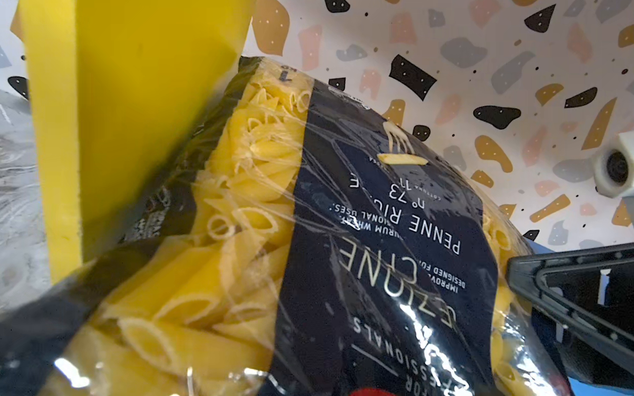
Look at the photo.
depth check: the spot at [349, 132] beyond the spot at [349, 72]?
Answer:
No
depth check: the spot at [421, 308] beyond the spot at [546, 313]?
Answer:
No
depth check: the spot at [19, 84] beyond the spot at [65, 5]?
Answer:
Yes
